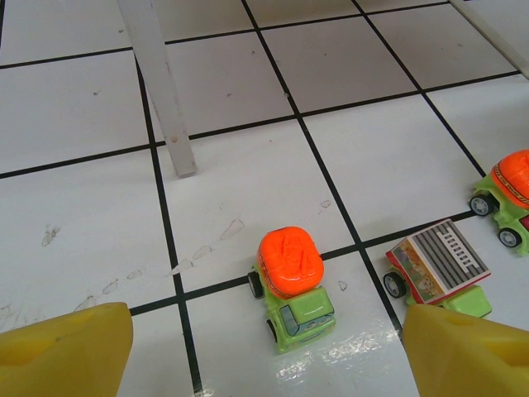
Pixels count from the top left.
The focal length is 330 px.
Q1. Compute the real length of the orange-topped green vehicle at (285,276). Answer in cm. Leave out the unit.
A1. 5.4

